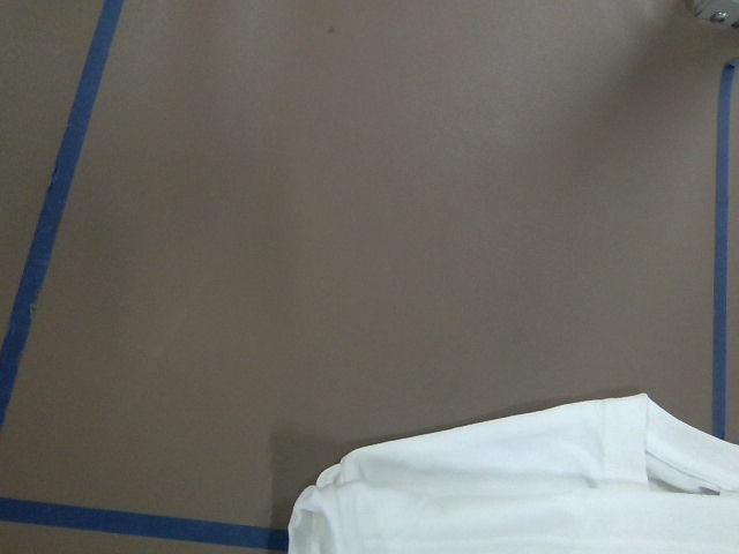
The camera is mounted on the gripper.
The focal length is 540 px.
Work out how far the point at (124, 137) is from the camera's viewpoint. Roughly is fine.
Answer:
281 millimeters.
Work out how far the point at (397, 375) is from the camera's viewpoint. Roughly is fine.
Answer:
289 millimeters.
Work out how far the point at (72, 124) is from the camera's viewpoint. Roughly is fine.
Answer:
277 millimeters.
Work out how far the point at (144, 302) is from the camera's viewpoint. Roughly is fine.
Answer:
268 millimeters.
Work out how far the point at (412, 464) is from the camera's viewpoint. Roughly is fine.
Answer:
281 millimeters.
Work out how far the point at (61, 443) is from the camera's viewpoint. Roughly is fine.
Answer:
250 millimeters.
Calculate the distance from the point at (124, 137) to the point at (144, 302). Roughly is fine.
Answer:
89 millimeters.
